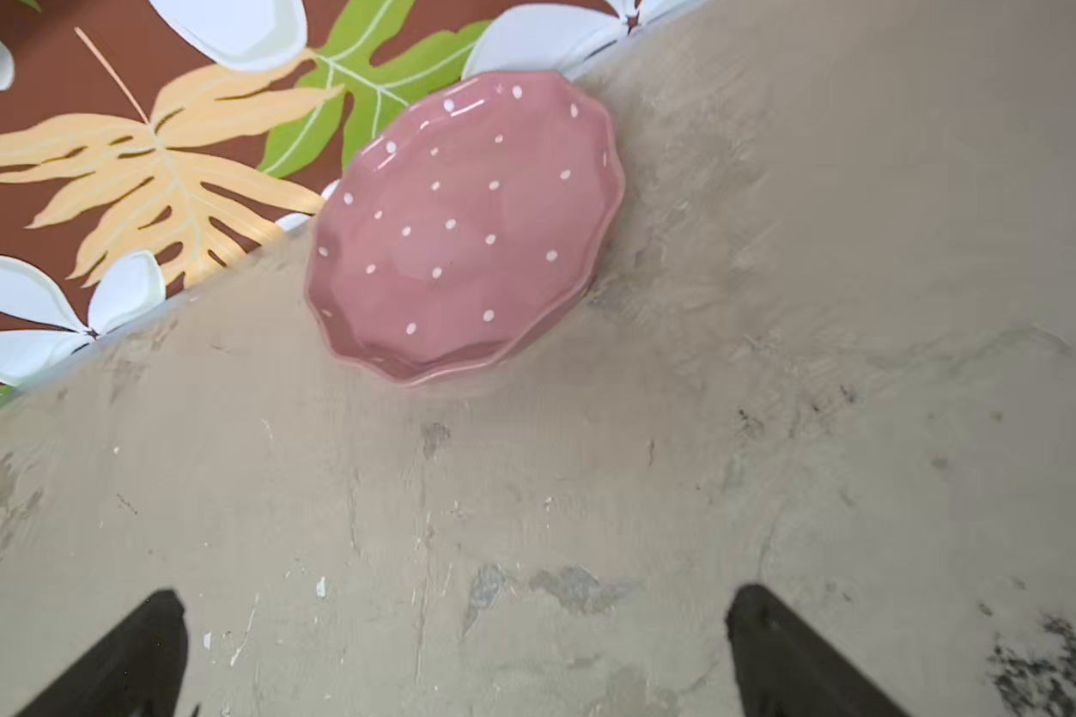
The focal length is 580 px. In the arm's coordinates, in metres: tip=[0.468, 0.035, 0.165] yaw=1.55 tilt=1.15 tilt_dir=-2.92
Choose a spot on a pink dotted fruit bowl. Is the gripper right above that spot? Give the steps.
Pink dotted fruit bowl: pixel (462, 224)
Spot straight below the gripper: (644, 682)
Gap right in the image ≈ -0.063 m
Gap up in the image ≈ 0.219 m
Image right, in the arm's axes = (cos(yaw), sin(yaw)) = (cos(1.55), sin(1.55)) = (0.021, 1.000)
Image up, in the arm's axes = (-sin(yaw), cos(yaw)) = (-1.000, 0.021)
Move = gap right · image right + gap up · image up = -0.063 · (0.021, 1.000) + 0.219 · (-1.000, 0.021) = (-0.220, -0.058) m
Target = tip + move = (0.468, 0.035) + (-0.220, -0.058) = (0.248, -0.023) m
Length of the move = √((-0.220)² + (-0.058)²) = 0.228 m
Lined up (within 0.02 m)? 0.228 ≥ 0.02, so no
